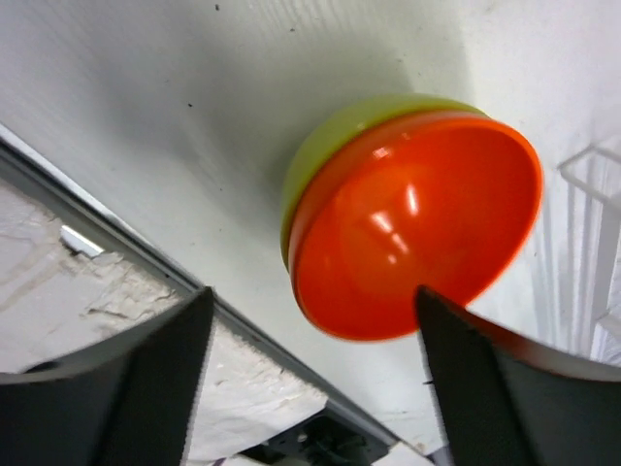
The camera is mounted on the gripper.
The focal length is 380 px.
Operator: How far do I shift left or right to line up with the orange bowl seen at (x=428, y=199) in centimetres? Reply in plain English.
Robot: Lining my fingers up with the orange bowl takes a sideways move of 5.9 cm right.
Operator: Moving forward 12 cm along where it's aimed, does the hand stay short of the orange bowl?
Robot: no
